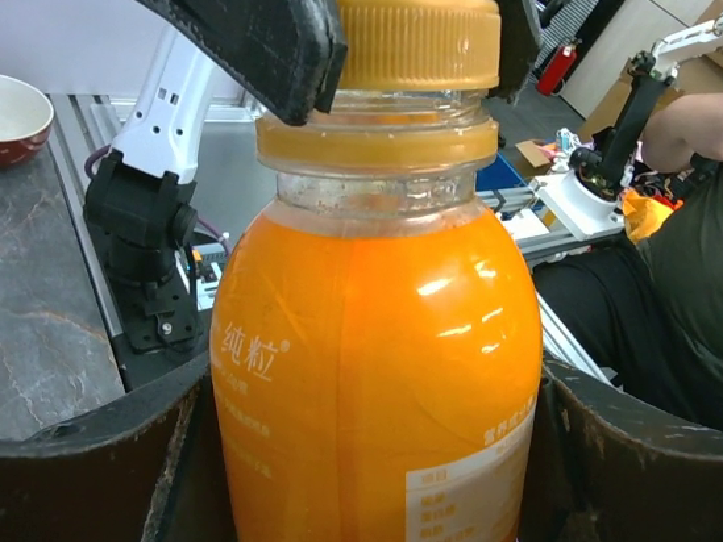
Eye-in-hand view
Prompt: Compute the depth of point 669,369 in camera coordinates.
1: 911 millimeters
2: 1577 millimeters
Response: 1: 911 millimeters

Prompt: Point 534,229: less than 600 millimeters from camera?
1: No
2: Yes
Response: 1: No

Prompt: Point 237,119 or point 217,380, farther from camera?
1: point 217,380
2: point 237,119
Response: 2: point 237,119

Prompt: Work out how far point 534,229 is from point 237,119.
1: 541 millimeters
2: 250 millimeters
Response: 1: 541 millimeters

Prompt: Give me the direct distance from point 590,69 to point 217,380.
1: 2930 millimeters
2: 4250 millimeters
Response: 2: 4250 millimeters

